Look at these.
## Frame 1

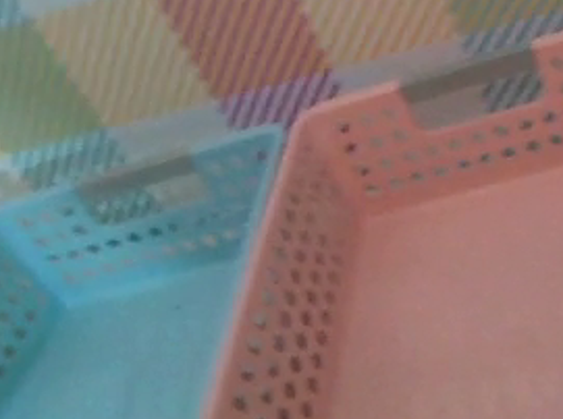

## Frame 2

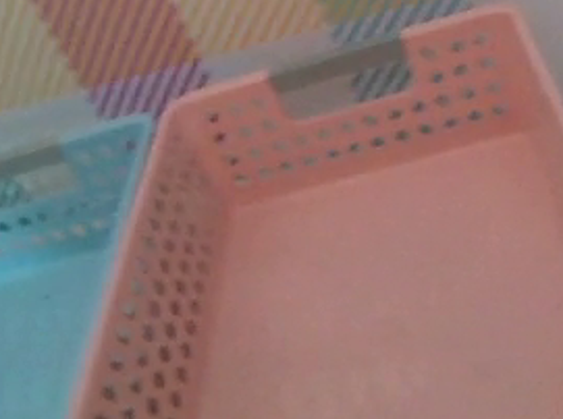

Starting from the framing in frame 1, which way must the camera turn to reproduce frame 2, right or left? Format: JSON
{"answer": "right"}

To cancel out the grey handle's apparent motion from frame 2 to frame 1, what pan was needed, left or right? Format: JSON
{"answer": "right"}

